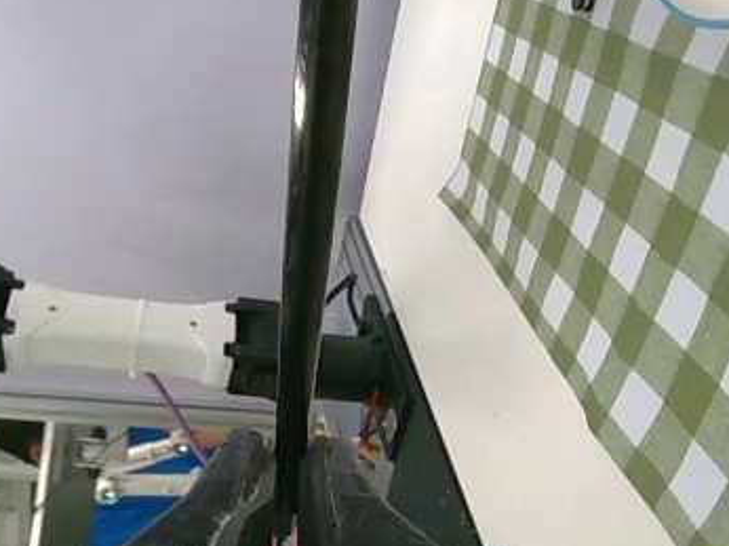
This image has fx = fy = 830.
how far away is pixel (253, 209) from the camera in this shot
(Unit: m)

1.004

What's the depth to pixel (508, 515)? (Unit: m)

0.472

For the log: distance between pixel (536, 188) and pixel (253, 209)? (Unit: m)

0.564

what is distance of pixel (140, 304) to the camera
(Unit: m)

0.720

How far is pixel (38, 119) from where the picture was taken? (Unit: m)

0.918

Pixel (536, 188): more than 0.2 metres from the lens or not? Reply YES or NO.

YES

